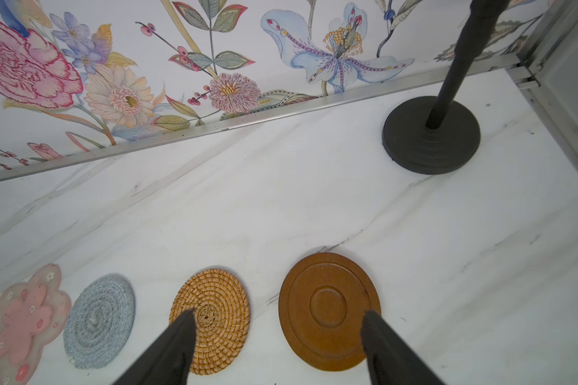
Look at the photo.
Query: How far is the woven coaster near 99,324 in front of your fingers, counting only the gripper's forward direction, in cm?
Result: 13.9
Query: Where does the brown wooden coaster near 327,296 sit, left or right, with respect to the gripper?
Result: right
Query: fingertips to the woven tan disc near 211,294, forward component along the gripper's axis only, in cm?
Result: 14.3
Query: My fingers vs the woven tan disc: how far apart, left to right, in cm? Positive means right.
Result: -8.5
Query: Please report the left/right offset of the woven coaster near 99,324 from the gripper. Report lengths in cm. Use signs: + is right.
Result: -24.0
